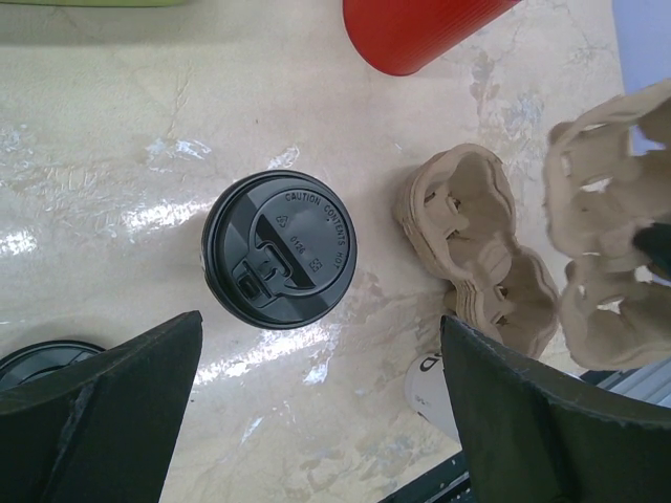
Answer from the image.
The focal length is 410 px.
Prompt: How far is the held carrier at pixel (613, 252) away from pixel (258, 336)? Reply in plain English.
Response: In the real scene, the held carrier at pixel (613, 252) and pixel (258, 336) are separated by 26.3 cm, point to point.

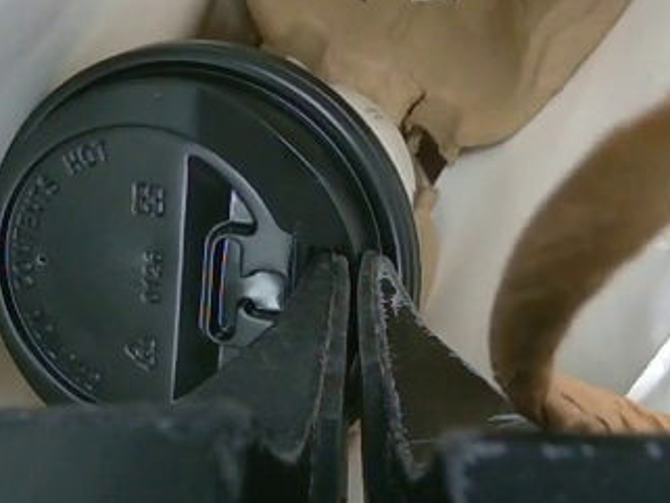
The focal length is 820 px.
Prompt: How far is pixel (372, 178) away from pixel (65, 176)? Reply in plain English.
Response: In the real scene, pixel (372, 178) and pixel (65, 176) are separated by 6.0 cm, point to point.

